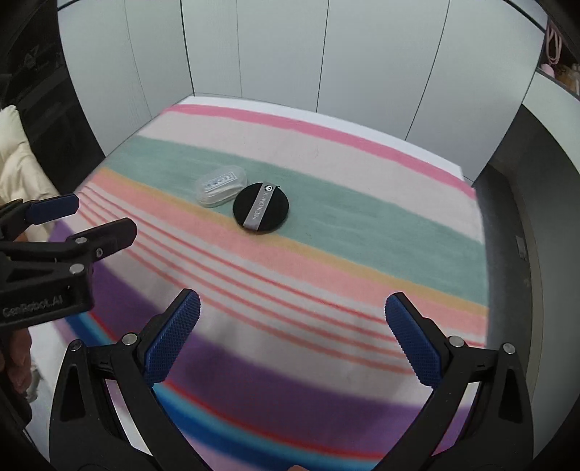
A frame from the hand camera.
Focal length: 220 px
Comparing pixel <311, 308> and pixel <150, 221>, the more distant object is pixel <150, 221>.
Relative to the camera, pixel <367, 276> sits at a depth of 0.184 metres.
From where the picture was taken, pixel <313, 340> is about 0.154 metres away.
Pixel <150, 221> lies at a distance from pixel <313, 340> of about 0.198 metres.
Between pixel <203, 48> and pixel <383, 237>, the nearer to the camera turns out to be pixel <383, 237>.
